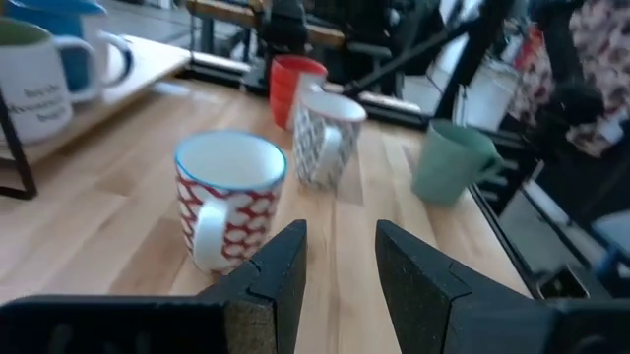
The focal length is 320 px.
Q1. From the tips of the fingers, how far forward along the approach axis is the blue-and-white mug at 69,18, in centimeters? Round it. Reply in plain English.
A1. The approach depth from the fingertips to the blue-and-white mug at 69,18 is about 26 cm.

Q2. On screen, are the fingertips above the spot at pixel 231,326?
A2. Yes.

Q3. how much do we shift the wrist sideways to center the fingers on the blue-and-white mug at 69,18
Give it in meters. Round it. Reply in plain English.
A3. The side offset from the fingertips to the blue-and-white mug at 69,18 works out to 0.26 m left.

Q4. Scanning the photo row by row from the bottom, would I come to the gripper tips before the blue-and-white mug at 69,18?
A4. Yes.

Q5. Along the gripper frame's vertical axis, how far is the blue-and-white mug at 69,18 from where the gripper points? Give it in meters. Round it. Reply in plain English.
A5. The gripper's vertical error to the blue-and-white mug at 69,18, expressed in its own frame, is 0.10 m up.

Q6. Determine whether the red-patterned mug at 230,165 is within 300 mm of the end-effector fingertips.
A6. yes

